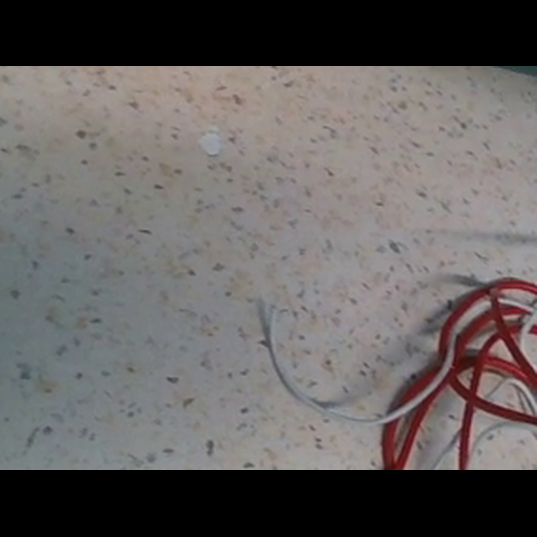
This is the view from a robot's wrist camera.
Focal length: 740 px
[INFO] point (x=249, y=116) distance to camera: 245 mm
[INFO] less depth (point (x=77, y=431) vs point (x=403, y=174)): point (x=77, y=431)
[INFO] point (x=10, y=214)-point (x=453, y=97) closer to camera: point (x=10, y=214)
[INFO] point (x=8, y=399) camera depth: 190 mm
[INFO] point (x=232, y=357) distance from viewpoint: 219 mm
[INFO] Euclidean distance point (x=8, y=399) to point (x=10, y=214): 50 mm
